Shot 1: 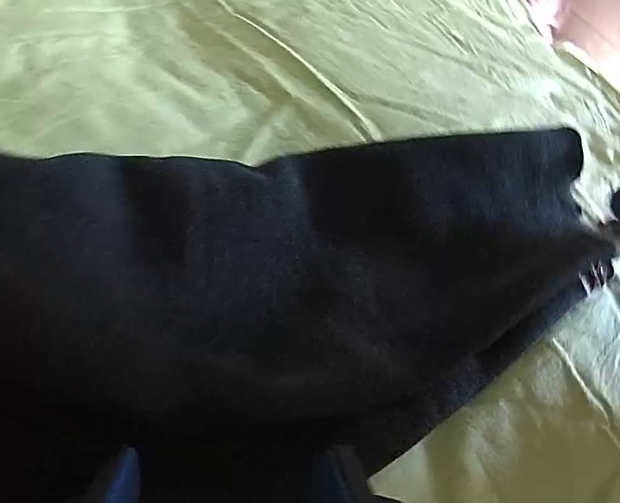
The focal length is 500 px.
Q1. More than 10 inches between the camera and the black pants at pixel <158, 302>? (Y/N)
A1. N.

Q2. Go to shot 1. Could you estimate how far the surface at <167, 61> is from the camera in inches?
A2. 11.1

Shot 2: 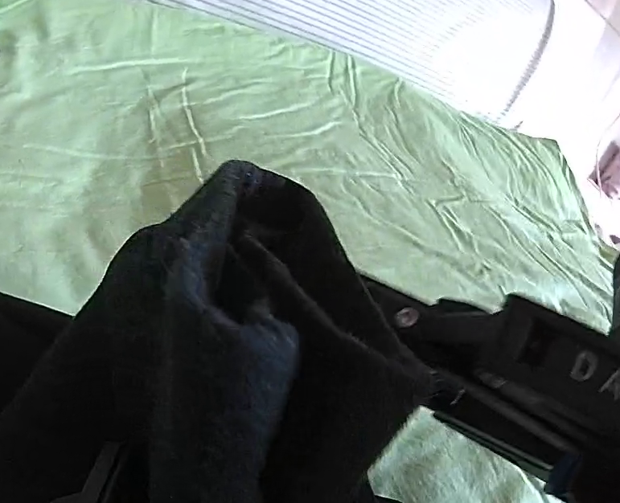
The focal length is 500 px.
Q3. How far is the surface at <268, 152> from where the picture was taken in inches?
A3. 16.5

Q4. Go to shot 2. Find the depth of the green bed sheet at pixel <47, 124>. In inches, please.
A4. 13.8

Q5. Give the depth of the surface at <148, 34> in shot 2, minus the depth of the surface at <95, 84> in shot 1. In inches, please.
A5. 9.4

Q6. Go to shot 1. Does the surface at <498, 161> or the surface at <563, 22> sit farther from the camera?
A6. surface at <563, 22>

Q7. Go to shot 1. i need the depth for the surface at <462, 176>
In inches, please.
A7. 9.0

